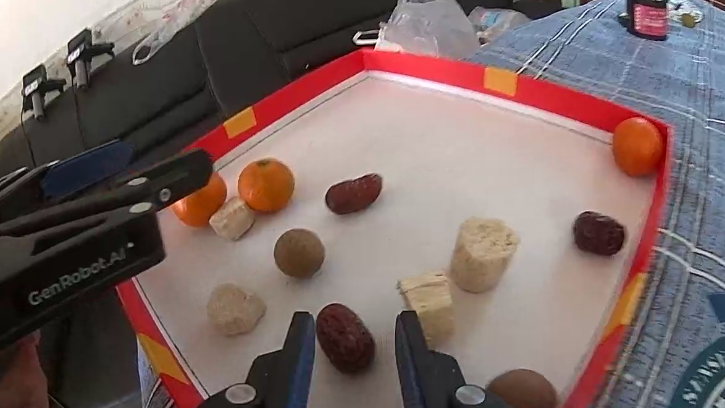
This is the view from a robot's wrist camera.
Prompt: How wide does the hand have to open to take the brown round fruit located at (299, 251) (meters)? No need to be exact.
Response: About 0.02 m

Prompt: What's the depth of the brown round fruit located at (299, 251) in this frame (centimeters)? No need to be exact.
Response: About 16 cm

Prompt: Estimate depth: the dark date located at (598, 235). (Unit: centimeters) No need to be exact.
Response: About 14 cm

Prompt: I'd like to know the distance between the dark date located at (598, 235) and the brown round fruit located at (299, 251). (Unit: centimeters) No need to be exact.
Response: About 13 cm

